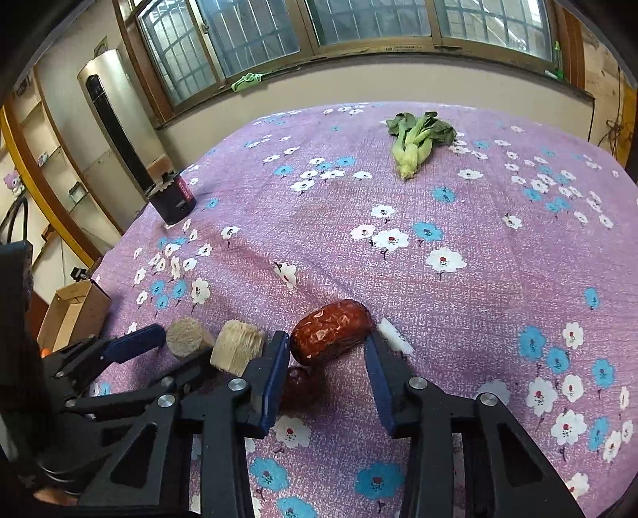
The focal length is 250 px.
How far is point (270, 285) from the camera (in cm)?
17.2
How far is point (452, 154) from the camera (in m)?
0.238
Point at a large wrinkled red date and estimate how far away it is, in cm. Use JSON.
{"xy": [329, 331], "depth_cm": 11.8}
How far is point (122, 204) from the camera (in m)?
1.459
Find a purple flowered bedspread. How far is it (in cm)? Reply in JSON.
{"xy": [499, 259], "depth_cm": 14.1}
